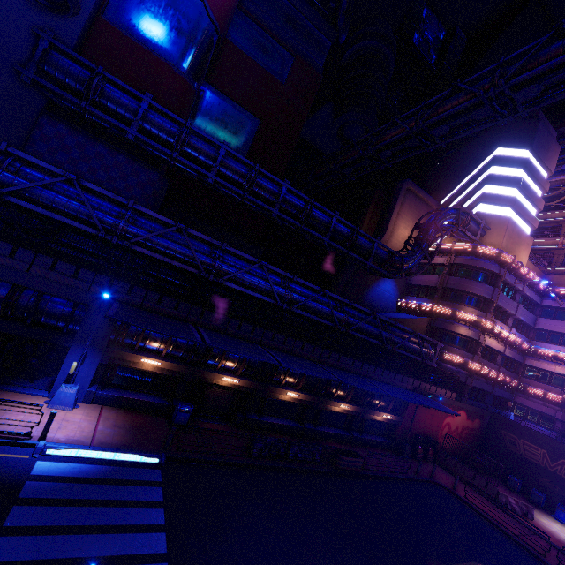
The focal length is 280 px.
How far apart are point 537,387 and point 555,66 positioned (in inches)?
1331

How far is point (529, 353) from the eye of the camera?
3500 cm

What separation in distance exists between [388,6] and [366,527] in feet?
213

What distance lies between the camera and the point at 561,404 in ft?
100

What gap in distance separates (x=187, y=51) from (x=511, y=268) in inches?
1481

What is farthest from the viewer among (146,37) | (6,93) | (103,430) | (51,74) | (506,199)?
(506,199)

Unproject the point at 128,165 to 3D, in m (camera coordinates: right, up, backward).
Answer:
(-9.72, 7.38, -17.83)

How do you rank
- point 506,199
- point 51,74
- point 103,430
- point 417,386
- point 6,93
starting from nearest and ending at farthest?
1. point 103,430
2. point 6,93
3. point 51,74
4. point 417,386
5. point 506,199

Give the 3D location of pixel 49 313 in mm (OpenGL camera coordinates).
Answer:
(-11663, -1571, -14164)

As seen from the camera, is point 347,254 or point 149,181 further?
point 347,254

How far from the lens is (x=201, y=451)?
14477 millimetres

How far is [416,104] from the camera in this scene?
5662 cm

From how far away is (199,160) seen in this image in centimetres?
1903

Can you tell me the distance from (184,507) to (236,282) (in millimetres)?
13928

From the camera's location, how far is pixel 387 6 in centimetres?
4462

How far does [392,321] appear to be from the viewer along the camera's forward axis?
2242cm

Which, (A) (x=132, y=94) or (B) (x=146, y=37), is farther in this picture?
(B) (x=146, y=37)

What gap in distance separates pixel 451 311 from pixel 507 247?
1042 cm

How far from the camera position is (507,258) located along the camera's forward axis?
3075 cm

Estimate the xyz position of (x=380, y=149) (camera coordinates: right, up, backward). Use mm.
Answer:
(8417, 11464, -24375)

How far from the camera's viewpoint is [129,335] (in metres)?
15.8

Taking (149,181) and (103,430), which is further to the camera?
(149,181)

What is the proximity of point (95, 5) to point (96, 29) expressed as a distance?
111 cm
